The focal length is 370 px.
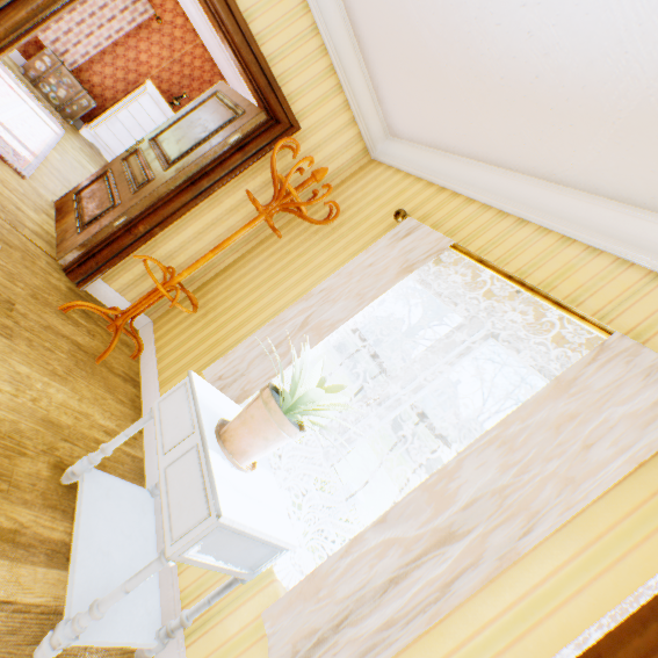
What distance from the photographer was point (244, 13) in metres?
2.75

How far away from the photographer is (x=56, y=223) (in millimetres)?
3692

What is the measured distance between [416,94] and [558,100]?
1.29 metres

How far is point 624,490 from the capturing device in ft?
4.45

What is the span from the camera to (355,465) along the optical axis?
35.4 metres

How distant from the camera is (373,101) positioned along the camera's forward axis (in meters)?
3.38

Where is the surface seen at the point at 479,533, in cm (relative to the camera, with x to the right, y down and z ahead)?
(55, 74, 137)

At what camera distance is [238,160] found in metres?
3.26

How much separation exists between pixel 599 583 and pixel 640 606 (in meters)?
1.11

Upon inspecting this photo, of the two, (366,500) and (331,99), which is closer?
(331,99)

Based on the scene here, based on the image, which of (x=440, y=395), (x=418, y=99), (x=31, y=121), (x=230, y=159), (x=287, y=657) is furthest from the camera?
(x=440, y=395)

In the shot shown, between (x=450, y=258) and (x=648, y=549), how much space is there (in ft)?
5.60

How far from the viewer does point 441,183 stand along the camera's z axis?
2.94m

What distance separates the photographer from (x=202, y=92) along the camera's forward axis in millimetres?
7566

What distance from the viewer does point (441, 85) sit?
2.55 metres

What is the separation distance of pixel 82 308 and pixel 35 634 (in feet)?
7.01

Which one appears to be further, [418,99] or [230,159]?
[230,159]

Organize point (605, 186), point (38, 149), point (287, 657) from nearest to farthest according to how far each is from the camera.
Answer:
point (287, 657) < point (605, 186) < point (38, 149)

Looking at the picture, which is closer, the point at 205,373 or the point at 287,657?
the point at 287,657

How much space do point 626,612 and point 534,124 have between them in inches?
94.3

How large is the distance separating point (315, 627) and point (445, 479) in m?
0.74

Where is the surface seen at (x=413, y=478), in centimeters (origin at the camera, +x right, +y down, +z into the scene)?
(1570, 2761, 6961)

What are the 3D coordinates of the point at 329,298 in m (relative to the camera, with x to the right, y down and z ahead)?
(0.00, -0.21, 2.55)
